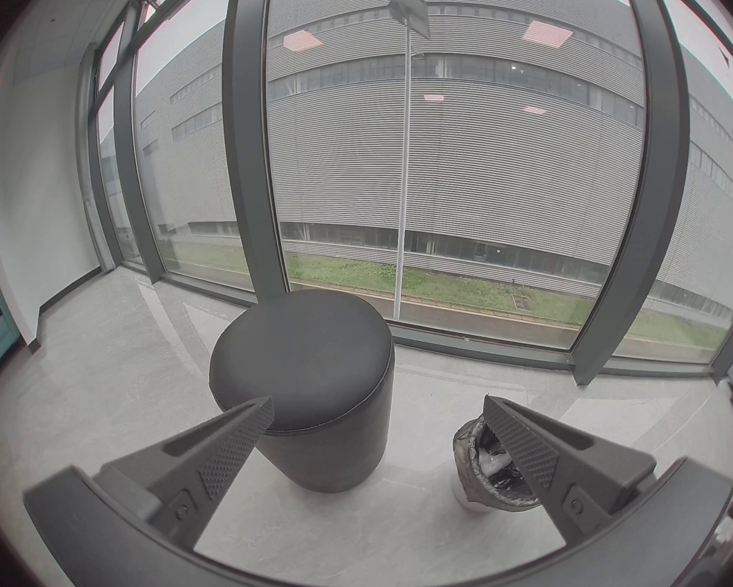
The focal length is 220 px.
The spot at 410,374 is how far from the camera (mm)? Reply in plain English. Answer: The distance from the camera to the spot at 410,374 is 796 mm.
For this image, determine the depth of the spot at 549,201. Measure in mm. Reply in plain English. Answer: The depth of the spot at 549,201 is 540 mm.
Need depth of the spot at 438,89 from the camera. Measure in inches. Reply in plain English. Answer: The spot at 438,89 has a depth from the camera of 19.2 in.
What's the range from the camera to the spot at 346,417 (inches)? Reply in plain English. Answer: The distance between the lens and the spot at 346,417 is 10.2 in.
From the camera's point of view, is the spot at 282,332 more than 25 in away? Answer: No.
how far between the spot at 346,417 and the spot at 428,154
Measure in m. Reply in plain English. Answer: The real-world distance between the spot at 346,417 and the spot at 428,154 is approximately 0.722 m.
